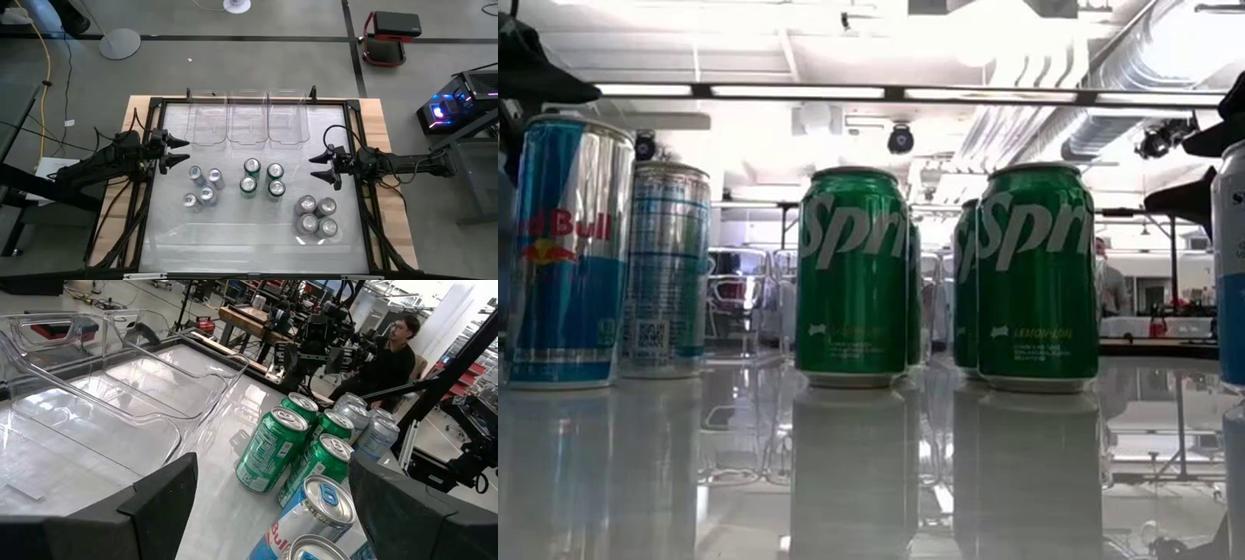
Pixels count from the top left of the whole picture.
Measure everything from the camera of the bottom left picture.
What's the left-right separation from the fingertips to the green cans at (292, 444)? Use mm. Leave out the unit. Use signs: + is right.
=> 43
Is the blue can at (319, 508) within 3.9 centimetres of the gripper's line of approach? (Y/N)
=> N
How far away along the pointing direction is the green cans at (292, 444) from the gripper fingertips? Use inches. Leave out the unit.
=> 7.9
